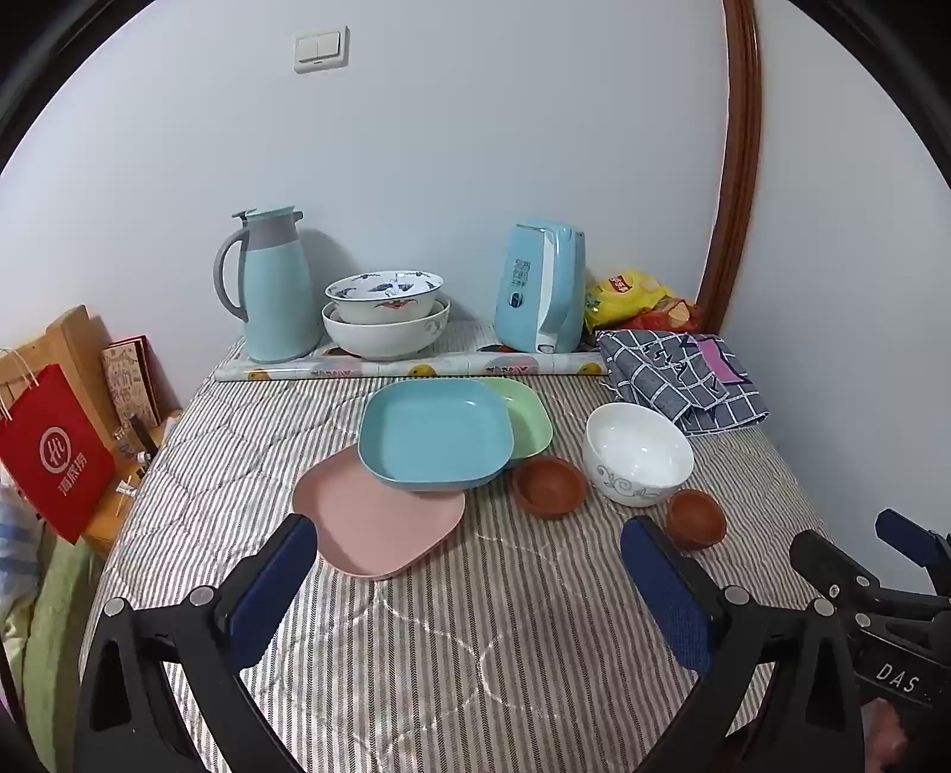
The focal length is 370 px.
[INFO] width of the blue square plate in scene (cm): 14.5
[INFO] spatial distance the blue square plate at [427, 433] to the blue kettle at [275, 307] (cm): 31.9
